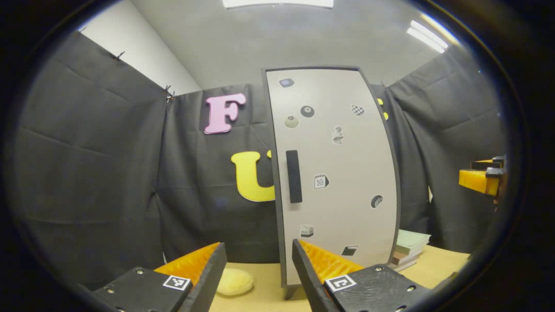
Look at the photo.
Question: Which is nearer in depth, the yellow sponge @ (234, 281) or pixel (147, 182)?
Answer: the yellow sponge @ (234, 281)

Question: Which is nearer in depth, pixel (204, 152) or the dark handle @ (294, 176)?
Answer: the dark handle @ (294, 176)

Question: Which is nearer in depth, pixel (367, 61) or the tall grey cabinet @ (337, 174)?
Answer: the tall grey cabinet @ (337, 174)

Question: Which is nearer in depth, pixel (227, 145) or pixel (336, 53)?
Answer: pixel (227, 145)

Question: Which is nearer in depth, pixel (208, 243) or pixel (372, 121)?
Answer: pixel (372, 121)

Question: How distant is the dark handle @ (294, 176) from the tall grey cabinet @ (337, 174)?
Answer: about 4.8 inches

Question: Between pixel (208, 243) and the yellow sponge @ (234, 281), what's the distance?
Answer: about 16.2 inches

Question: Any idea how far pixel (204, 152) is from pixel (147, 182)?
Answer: about 16.4 inches

